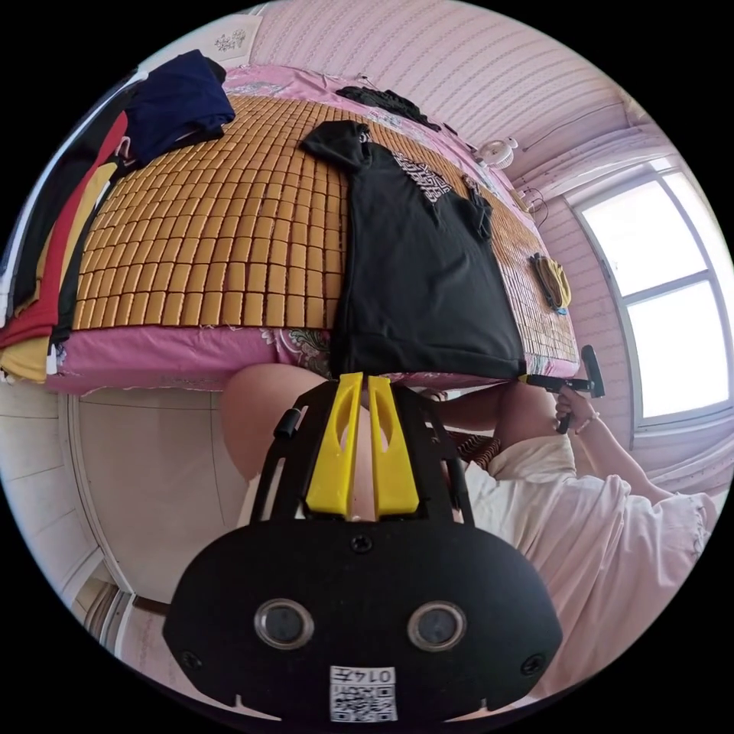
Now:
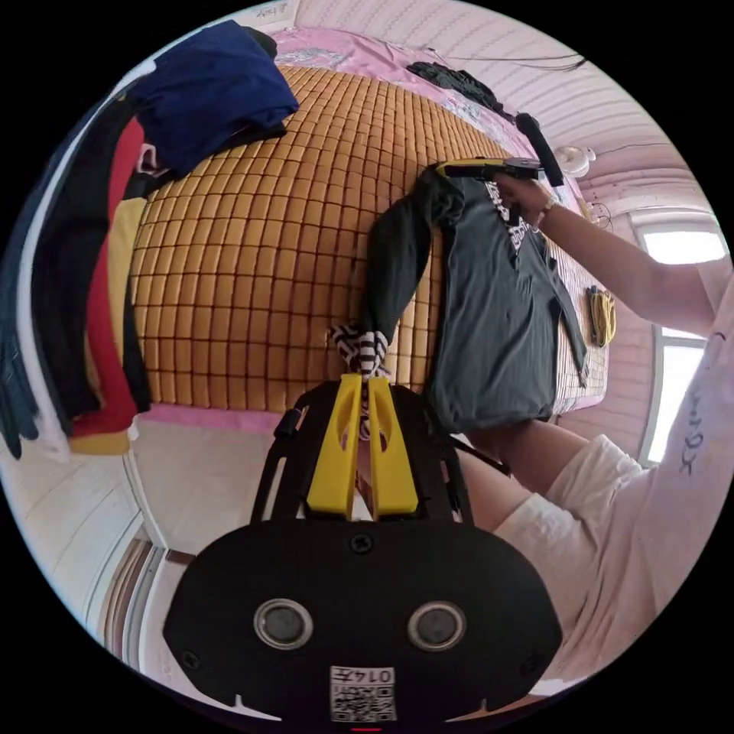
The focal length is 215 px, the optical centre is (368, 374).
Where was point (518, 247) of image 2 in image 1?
[433, 201]
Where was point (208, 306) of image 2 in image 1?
[137, 241]
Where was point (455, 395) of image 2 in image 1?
[383, 310]
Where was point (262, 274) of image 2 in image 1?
[184, 214]
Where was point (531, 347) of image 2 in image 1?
[474, 286]
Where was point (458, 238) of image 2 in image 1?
[366, 188]
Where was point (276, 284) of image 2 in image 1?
[193, 219]
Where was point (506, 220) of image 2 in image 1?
[419, 183]
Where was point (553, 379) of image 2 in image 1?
[514, 327]
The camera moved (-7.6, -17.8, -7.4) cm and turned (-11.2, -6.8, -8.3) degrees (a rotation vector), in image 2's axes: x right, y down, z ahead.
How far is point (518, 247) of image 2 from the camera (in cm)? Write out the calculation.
In image 1: (433, 201)
Lens distortion: too large to triangulate
Estimated depth ~ 39.5 cm
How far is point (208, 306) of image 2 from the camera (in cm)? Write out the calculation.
In image 1: (137, 241)
Lens distortion: too large to triangulate
Estimated depth ~ 22.0 cm
